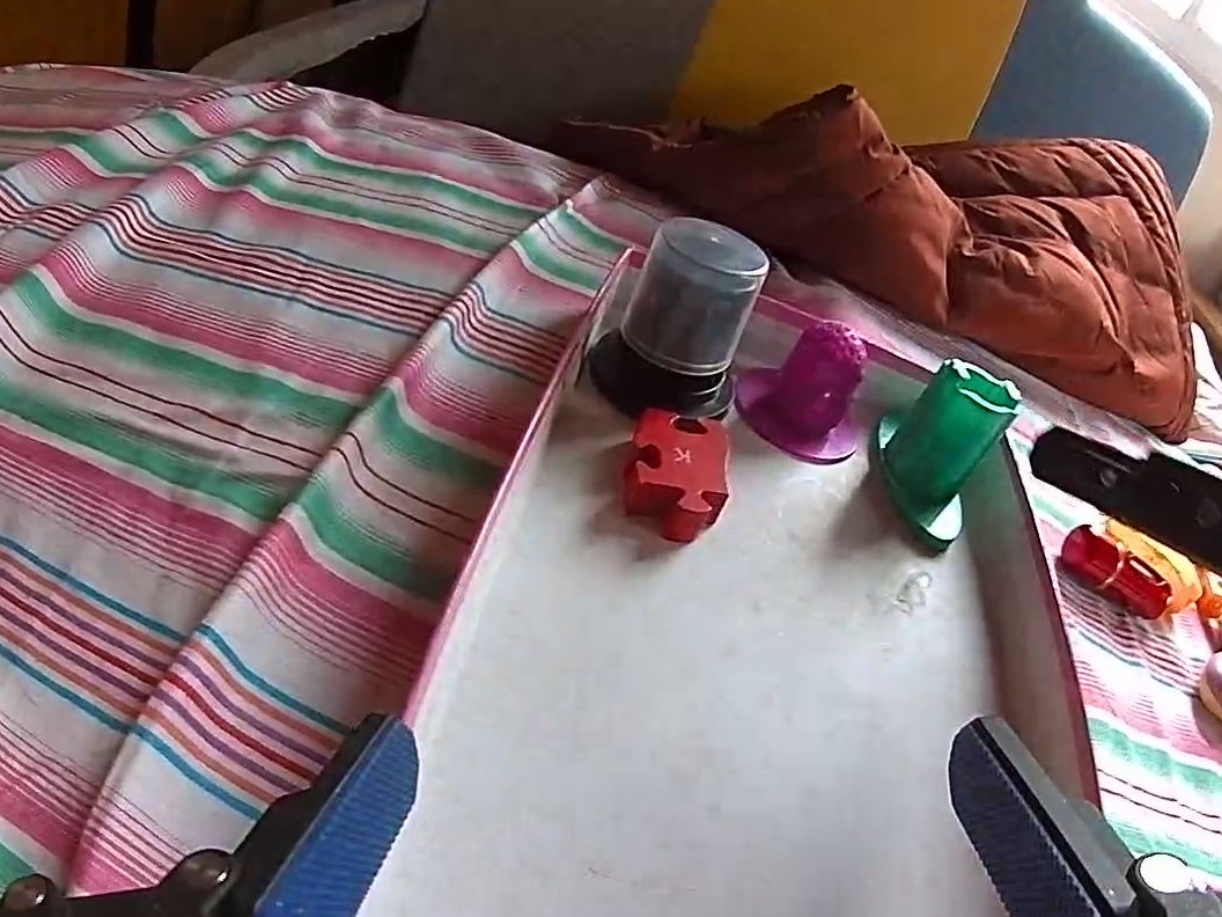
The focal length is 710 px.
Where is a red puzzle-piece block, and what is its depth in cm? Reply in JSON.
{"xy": [671, 481], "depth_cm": 22.5}
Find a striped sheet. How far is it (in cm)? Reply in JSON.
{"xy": [151, 393], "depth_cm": 20.1}
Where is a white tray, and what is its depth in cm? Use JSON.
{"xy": [684, 899], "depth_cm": 15.5}
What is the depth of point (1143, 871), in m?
0.065
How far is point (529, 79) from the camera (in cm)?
80.7
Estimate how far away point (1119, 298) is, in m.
0.477
